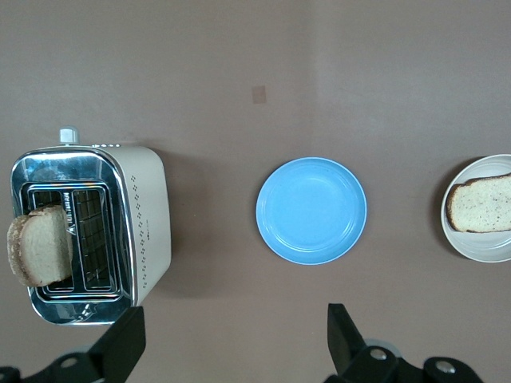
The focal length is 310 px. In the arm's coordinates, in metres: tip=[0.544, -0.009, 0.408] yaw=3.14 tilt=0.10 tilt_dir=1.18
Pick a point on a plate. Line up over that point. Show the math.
Plate: at (311, 209)
Going straight down, the gripper lands at: (260, 190)
Error right in the picture ≈ 0.094 m
Error up in the picture ≈ -0.039 m
Picture right, in the arm's axes = (cos(yaw), sin(yaw)) = (cos(3.14), sin(3.14)) = (-1.000, 0.002)
Picture up, in the arm's axes = (-sin(yaw), cos(yaw)) = (-0.002, -1.000)
Move = error right × picture right + error up × picture up = 0.094 × (-1.000, 0.002) + (-0.039) × (-0.002, -1.000) = (-0.094, 0.039) m
New position = tip + move = (0.544, -0.009) + (-0.094, 0.039) = (0.450, 0.030) m
Distance to move = √((-0.094)² + 0.039²) = 0.102 m
Lined up to begin with (within 0.02 m)? 0.102 ≥ 0.02, so no
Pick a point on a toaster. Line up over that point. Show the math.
Toaster: at (108, 187)
Going straight down, the gripper lands at: (260, 190)
Error right in the picture ≈ -0.188 m
Error up in the picture ≈ 0.036 m
Picture right, in the arm's axes = (cos(yaw), sin(yaw)) = (cos(3.14), sin(3.14)) = (-1.000, 0.002)
Picture up, in the arm's axes = (-sin(yaw), cos(yaw)) = (-0.002, -1.000)
Move = error right × picture right + error up × picture up = -0.188 × (-1.000, 0.002) + 0.036 × (-0.002, -1.000) = (0.188, -0.036) m
New position = tip + move = (0.544, -0.009) + (0.188, -0.036) = (0.732, -0.045) m
Distance to move = √(0.188² + (-0.036)²) = 0.191 m
Lined up to begin with (within 0.02 m)? 0.191 ≥ 0.02, so no
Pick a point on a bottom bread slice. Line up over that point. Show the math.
Bottom bread slice: at (40, 247)
Going straight down, the gripper lands at: (260, 190)
Error right in the picture ≈ -0.274 m
Error up in the picture ≈ -0.037 m
Picture right, in the arm's axes = (cos(yaw), sin(yaw)) = (cos(3.14), sin(3.14)) = (-1.000, 0.002)
Picture up, in the arm's axes = (-sin(yaw), cos(yaw)) = (-0.002, -1.000)
Move = error right × picture right + error up × picture up = -0.274 × (-1.000, 0.002) + (-0.037) × (-0.002, -1.000) = (0.274, 0.036) m
New position = tip + move = (0.544, -0.009) + (0.274, 0.036) = (0.818, 0.027) m
Distance to move = √(0.274² + 0.036²) = 0.276 m
Lined up to begin with (within 0.02 m)? 0.276 ≥ 0.02, so no
